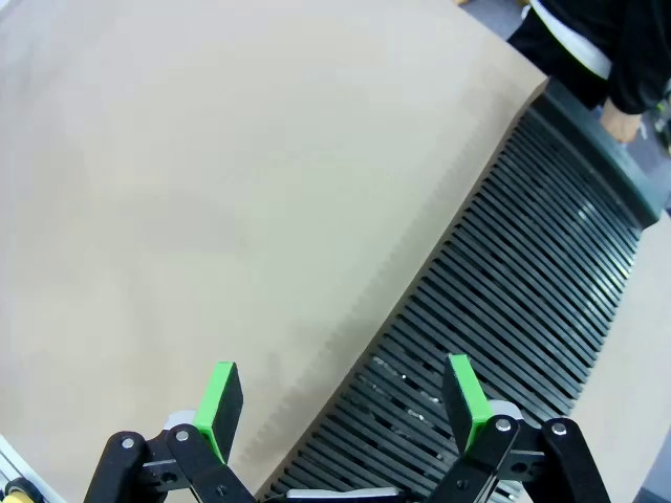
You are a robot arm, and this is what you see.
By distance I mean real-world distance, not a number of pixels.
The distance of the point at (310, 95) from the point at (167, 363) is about 0.228 meters.
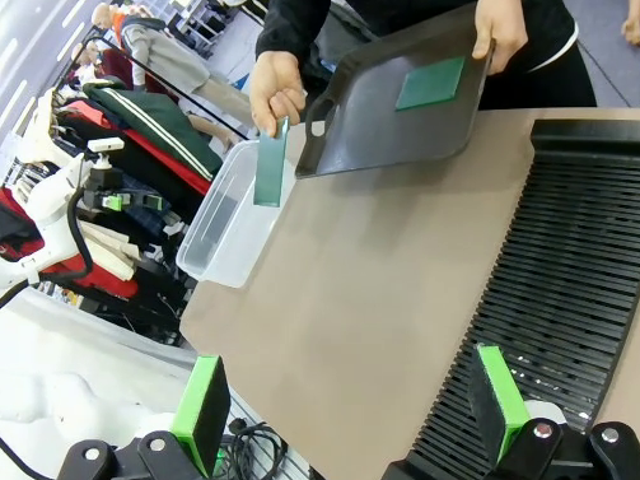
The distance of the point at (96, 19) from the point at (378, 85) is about 3.121 meters.
